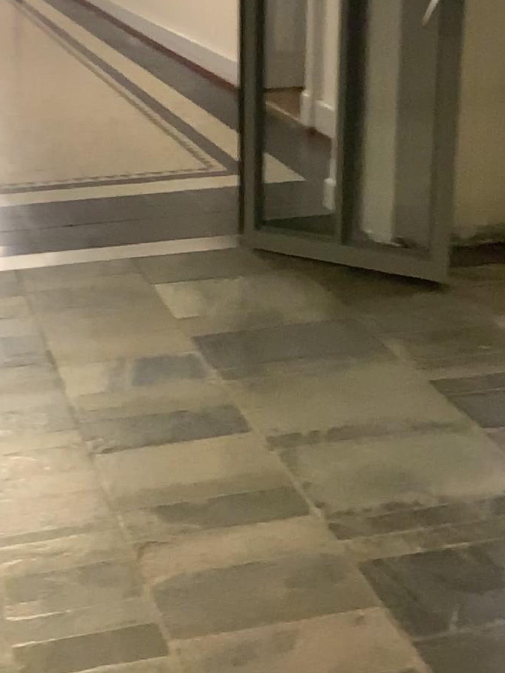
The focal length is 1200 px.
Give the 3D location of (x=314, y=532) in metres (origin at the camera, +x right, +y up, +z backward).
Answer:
(0.14, -0.44, -2.82)

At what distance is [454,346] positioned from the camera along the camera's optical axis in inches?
151

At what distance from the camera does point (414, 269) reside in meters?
4.45

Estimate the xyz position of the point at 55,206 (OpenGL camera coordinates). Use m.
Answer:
(-0.81, 0.53, -4.88)

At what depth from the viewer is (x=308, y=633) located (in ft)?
8.11

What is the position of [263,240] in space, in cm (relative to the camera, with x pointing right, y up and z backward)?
(4, 37, -462)

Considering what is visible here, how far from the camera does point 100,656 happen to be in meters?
2.39

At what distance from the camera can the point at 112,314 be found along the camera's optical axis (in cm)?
397

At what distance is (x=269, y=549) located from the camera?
2.75m

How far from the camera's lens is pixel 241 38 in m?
4.31

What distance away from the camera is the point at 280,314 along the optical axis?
4039 millimetres

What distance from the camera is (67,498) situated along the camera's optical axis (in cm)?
292
